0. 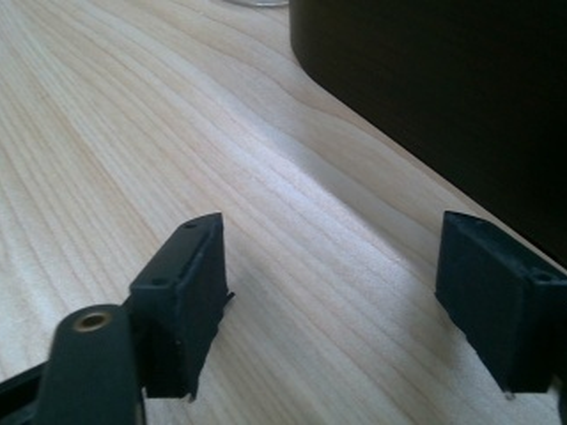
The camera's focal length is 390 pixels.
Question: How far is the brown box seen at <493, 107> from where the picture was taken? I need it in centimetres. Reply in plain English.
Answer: 9.4 centimetres from the camera.

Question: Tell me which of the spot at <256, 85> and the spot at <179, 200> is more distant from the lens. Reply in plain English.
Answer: Probably the spot at <256, 85>.

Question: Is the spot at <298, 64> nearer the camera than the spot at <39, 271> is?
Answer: Nope.

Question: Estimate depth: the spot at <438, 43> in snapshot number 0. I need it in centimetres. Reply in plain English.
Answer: The spot at <438, 43> in snapshot number 0 sits about 9.6 centimetres away.

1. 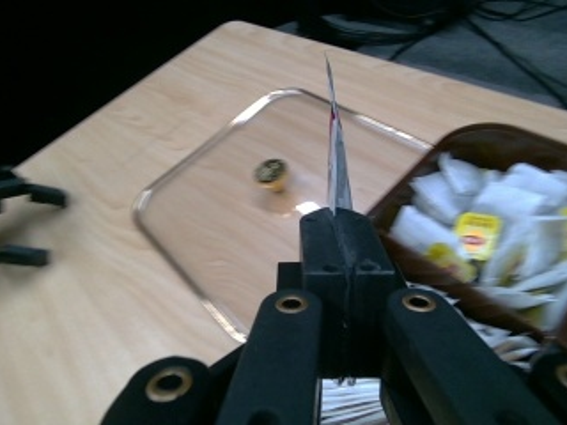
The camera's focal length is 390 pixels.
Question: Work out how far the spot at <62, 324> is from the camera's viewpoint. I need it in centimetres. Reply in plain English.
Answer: About 36.0 centimetres from the camera.

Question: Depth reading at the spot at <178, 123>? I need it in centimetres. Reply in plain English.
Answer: That's 50.8 centimetres.

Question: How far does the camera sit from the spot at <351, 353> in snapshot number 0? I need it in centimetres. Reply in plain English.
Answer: About 9.7 centimetres from the camera.

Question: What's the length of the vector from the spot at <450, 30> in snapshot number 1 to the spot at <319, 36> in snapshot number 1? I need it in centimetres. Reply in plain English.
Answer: It comes to 54.7 centimetres.

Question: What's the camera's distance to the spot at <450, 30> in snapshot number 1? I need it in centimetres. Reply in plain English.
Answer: I'd say 148.8 centimetres.

